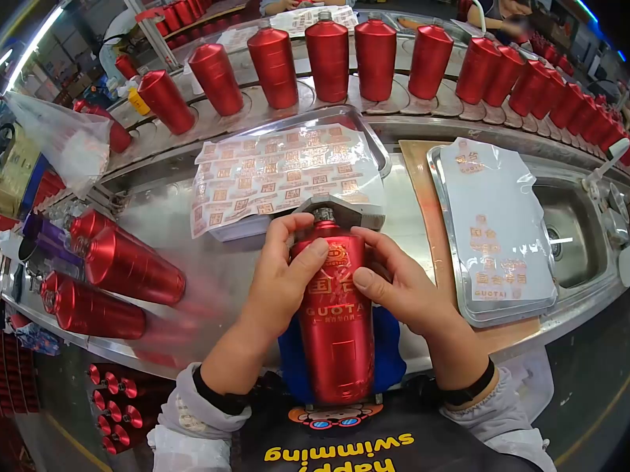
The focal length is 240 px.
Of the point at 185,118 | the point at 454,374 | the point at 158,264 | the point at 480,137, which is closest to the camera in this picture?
the point at 454,374

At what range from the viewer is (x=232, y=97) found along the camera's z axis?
1.552ft

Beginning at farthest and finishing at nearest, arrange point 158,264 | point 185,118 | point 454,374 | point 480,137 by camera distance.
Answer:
point 185,118, point 480,137, point 158,264, point 454,374

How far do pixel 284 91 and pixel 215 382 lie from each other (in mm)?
534

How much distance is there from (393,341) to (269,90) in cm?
52.0

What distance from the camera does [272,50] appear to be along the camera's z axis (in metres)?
0.353

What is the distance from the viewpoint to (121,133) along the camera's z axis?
514 mm

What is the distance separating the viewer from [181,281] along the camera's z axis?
36.5 centimetres

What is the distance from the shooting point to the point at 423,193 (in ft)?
1.338

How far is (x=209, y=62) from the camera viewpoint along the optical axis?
1.199 feet

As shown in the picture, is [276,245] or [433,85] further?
[433,85]

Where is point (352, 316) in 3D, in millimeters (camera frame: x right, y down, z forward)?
(36, 76, 221)

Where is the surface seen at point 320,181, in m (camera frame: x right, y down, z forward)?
(0.009, -0.083, 0.360)

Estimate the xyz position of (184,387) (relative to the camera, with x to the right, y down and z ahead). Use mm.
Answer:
(-147, 171, 205)

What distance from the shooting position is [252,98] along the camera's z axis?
52.5cm

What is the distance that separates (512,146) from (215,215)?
700mm

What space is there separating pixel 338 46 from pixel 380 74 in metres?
0.114

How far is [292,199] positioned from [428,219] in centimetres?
22.8

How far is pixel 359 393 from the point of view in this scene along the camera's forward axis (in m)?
0.212

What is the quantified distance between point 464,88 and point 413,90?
5.82 inches

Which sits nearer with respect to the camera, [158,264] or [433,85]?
[158,264]

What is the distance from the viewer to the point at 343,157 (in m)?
0.389

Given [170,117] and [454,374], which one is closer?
[454,374]
